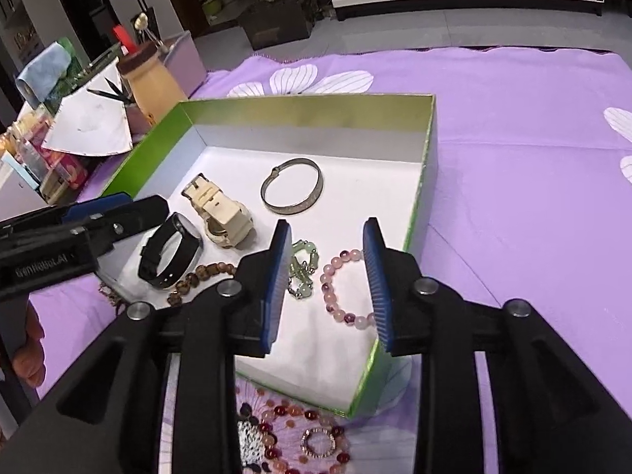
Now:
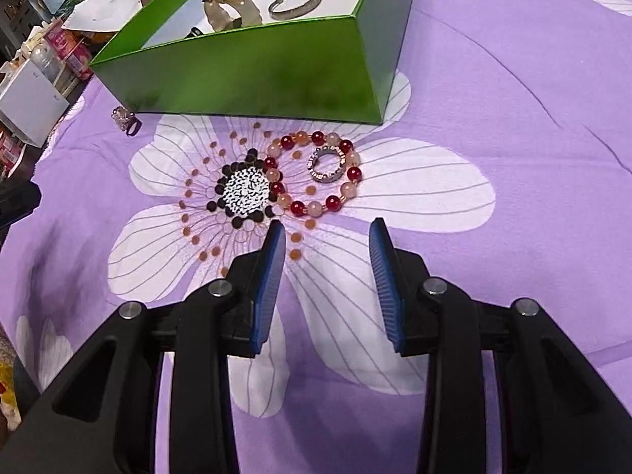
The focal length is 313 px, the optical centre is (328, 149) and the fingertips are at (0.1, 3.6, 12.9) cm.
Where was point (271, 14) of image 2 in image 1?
[264, 204]
